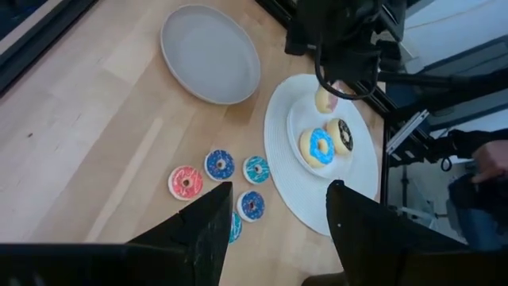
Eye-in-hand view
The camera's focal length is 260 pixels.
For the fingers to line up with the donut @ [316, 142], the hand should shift 10.8 centimetres to the right.
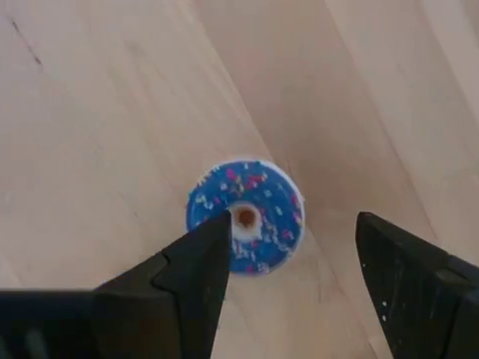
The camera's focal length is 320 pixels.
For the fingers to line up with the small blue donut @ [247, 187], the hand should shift 1.7 centimetres to the left.
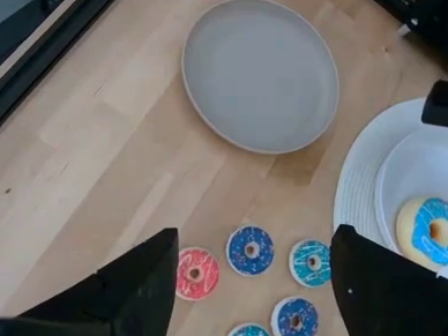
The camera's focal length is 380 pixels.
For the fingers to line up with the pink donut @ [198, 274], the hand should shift 3.4 centimetres to the left.
